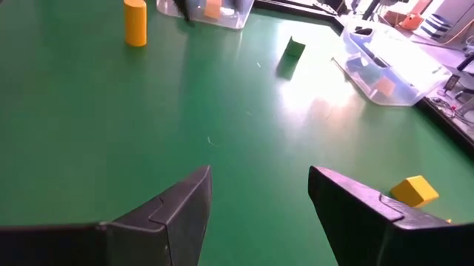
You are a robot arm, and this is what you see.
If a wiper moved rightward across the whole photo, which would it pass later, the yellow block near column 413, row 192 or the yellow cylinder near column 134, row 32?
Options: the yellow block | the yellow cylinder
the yellow block
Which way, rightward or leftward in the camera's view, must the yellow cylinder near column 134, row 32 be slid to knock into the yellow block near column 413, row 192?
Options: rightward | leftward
rightward
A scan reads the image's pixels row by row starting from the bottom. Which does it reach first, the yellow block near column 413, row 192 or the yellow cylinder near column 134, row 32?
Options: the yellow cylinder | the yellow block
the yellow block
